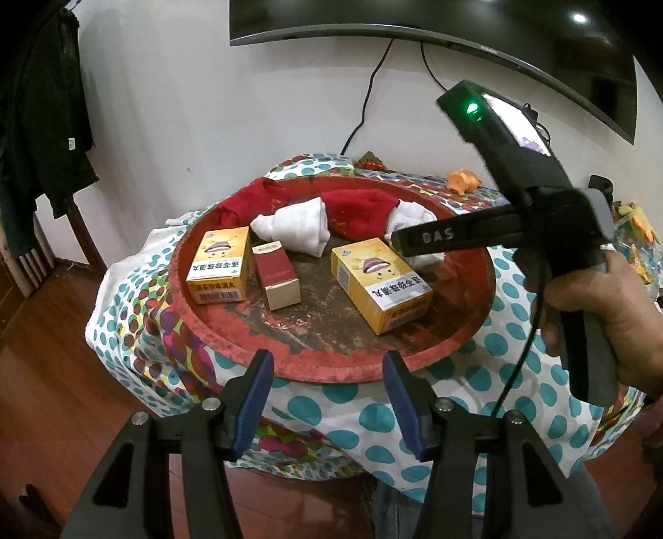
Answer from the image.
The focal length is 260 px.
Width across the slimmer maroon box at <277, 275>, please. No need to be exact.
0.03 m wide.

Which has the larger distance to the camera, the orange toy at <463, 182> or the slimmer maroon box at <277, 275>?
The orange toy, I'd say.

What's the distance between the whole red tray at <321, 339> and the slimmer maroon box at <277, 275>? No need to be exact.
Straight line: 0.06 m.

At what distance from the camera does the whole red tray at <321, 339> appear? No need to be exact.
The whole red tray at <321, 339> sits about 0.19 m away.

